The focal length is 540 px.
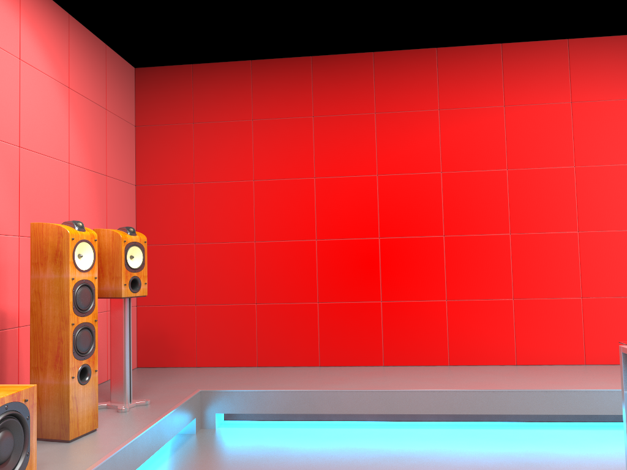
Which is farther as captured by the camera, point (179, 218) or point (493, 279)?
point (179, 218)

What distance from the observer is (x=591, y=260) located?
4098 millimetres

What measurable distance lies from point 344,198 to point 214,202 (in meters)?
1.07

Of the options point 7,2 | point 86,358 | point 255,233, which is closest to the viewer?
point 86,358

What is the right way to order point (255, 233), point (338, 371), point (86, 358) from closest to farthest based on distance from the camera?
point (86, 358) < point (338, 371) < point (255, 233)

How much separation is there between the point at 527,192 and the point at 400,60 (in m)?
1.44

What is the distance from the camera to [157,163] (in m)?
4.51

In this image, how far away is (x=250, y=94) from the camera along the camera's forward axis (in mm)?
4454

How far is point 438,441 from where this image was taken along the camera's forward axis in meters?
3.18

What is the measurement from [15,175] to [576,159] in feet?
12.6

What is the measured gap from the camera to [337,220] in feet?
14.2

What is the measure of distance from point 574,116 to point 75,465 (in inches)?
158

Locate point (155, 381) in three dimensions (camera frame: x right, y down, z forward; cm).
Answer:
(-113, 105, 387)

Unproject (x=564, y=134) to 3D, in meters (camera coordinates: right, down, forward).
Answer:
(1.93, -0.77, 4.17)

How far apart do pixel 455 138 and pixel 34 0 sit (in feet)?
9.91

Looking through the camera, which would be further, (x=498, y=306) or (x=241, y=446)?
(x=498, y=306)

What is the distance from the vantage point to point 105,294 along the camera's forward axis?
315cm

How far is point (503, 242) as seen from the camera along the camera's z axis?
4.17 meters

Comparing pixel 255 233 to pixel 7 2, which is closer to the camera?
pixel 7 2

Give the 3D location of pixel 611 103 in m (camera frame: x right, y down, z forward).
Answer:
(2.27, -1.00, 4.14)

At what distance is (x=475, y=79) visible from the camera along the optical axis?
14.0 ft

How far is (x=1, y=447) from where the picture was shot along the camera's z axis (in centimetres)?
191

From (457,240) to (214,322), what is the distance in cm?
204
